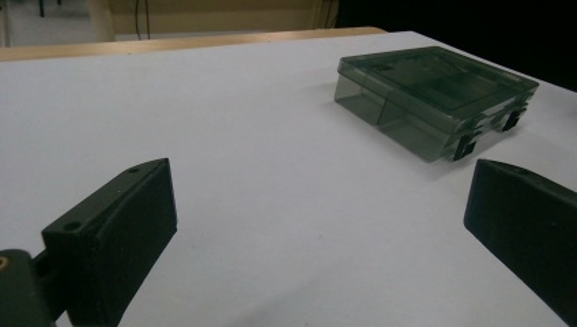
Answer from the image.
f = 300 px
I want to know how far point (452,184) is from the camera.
From where the picture was taken, point (452,184) is about 24.3cm away.
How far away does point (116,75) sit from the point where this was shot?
The scene depth at point (116,75) is 29.6cm.
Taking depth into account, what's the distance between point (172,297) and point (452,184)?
The actual distance between point (172,297) and point (452,184) is close to 22.2cm.
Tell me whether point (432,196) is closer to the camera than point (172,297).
No.
